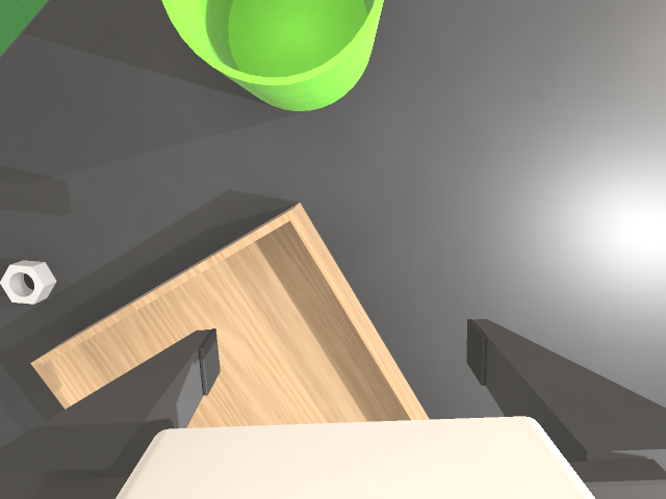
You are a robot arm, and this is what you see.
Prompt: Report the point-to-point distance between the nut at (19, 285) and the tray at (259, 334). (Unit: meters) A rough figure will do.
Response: 0.17 m

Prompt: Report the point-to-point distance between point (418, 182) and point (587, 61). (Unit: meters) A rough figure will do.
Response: 0.12 m

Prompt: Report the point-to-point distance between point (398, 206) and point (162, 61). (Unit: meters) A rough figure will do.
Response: 0.17 m

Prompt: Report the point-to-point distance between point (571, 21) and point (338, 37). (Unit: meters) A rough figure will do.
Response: 0.14 m

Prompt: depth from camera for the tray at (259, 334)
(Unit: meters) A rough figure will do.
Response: 0.31 m

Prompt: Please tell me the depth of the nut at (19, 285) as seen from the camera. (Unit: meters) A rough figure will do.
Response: 0.31 m

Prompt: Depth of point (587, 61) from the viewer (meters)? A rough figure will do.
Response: 0.28 m

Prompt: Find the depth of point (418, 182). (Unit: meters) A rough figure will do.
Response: 0.29 m

